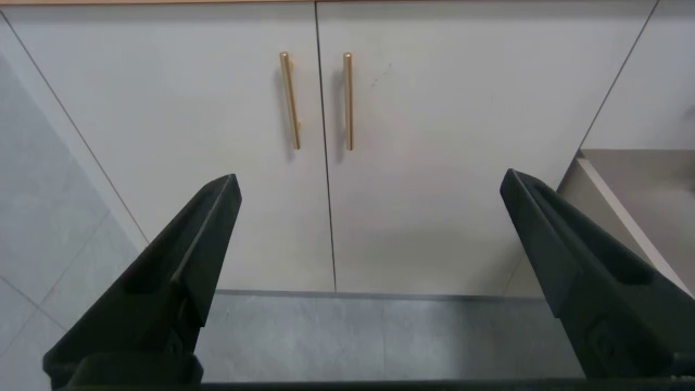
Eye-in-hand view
Operator: I need to know which of point x=415, y=215 and point x=321, y=120 is farther from the camera.
Robot: Point x=415, y=215
Operator: Less than 19cm from the camera: is that where point x=166, y=76 is? Reply YES or NO.
Robot: NO
Operator: Point x=244, y=116 is less than 34cm from camera, true? Reply YES or NO.
Robot: NO
Operator: Please tell me the depth of point x=301, y=293 as seen from the camera. Round it.
Robot: 92cm
Operator: Depth to point x=348, y=131, please. Round it.
Robot: 50cm
Operator: distance from camera to point x=261, y=196? Round it.
Robot: 61cm
